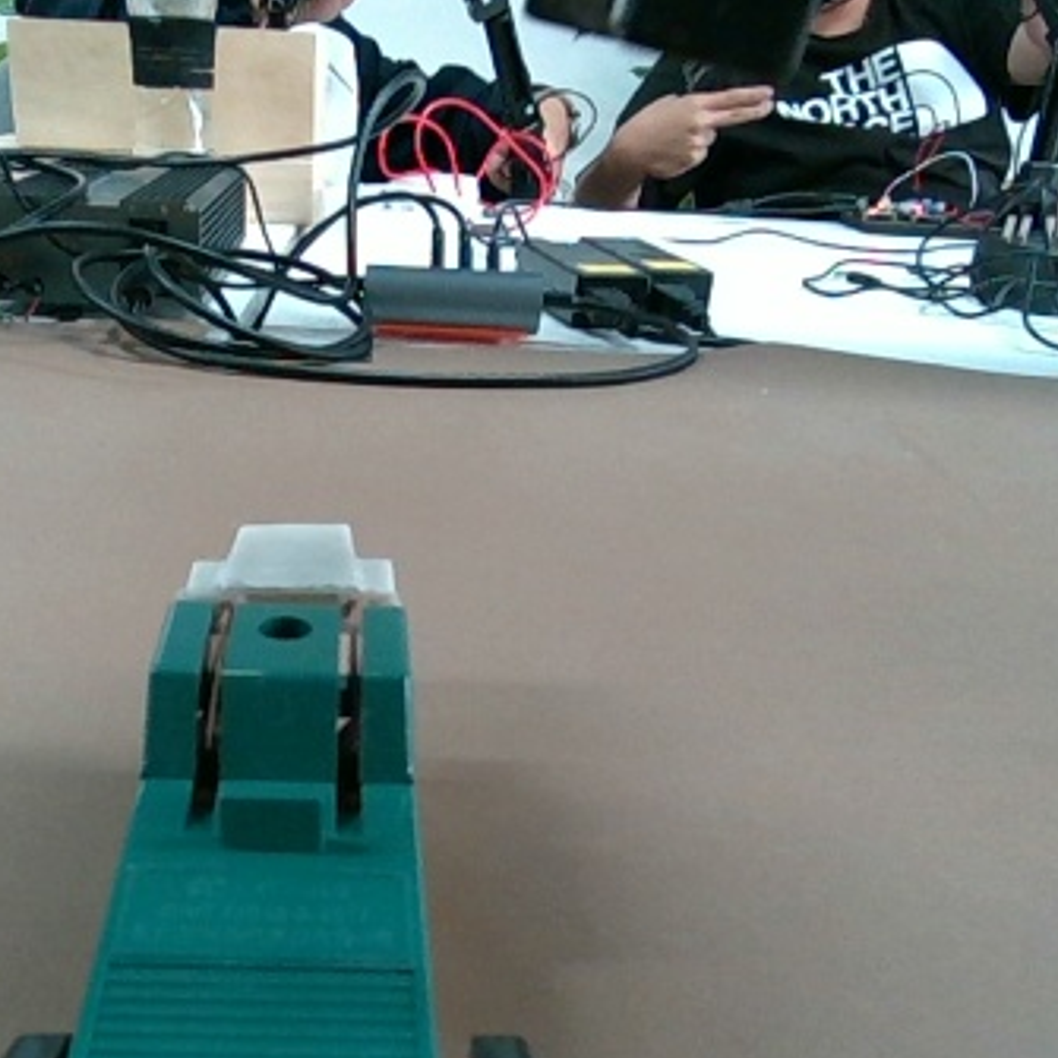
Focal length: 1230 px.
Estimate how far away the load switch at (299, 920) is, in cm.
16.2
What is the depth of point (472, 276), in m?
0.645
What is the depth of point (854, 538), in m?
0.391
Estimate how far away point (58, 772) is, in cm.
24.9
